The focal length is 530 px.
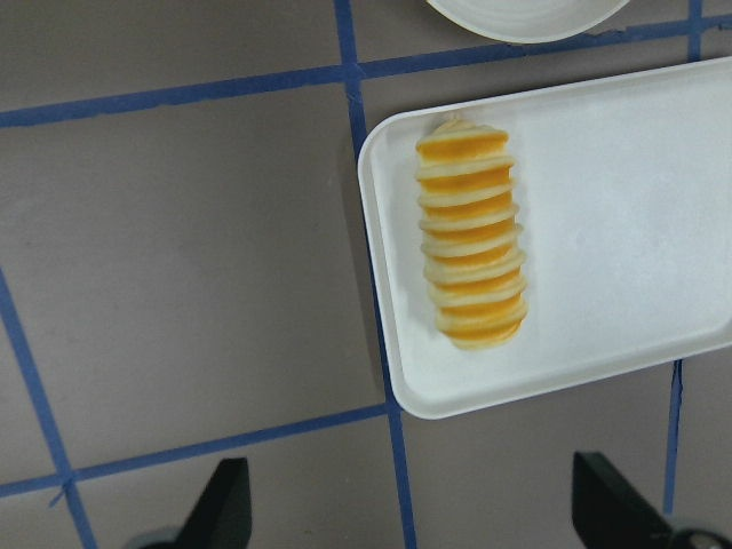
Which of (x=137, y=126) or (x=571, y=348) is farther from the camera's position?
(x=571, y=348)

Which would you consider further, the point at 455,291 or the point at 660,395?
the point at 660,395

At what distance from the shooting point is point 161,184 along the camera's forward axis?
330 millimetres

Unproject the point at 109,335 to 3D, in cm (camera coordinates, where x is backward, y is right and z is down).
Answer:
(-35.1, -17.1, 4.0)

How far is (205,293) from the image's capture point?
13.94 inches

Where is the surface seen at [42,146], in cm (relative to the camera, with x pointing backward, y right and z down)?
(-31.2, -19.2, -7.5)

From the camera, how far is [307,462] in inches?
15.93

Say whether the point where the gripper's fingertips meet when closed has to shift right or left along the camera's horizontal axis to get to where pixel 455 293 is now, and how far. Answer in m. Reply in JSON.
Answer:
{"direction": "right", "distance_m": 0.045}

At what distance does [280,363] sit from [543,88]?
0.833ft

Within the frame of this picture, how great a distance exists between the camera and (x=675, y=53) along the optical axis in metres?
0.361

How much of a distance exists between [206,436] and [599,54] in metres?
0.379

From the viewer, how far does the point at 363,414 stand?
1.315ft

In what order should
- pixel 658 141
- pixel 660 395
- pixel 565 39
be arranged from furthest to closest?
pixel 660 395 → pixel 658 141 → pixel 565 39

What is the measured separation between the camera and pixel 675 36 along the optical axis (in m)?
0.358

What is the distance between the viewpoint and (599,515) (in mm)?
128

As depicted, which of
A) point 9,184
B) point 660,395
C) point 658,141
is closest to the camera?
point 9,184

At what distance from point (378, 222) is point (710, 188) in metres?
0.252

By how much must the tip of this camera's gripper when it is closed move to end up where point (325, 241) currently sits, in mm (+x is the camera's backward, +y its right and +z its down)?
(-198, -41, -80)

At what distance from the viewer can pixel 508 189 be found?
1.076 feet

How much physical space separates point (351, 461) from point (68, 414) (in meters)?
0.204

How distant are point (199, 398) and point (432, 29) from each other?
0.956ft

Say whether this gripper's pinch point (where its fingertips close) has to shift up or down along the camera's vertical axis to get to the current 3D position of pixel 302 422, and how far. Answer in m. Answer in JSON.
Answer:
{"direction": "down", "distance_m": 0.052}

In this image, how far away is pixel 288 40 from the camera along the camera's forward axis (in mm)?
319

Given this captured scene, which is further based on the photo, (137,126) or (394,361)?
(394,361)

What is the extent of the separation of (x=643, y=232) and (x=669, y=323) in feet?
0.271

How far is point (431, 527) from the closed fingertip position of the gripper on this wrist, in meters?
0.325

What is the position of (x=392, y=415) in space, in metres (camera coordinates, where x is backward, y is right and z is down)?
(-0.405, 0.019, 0.108)
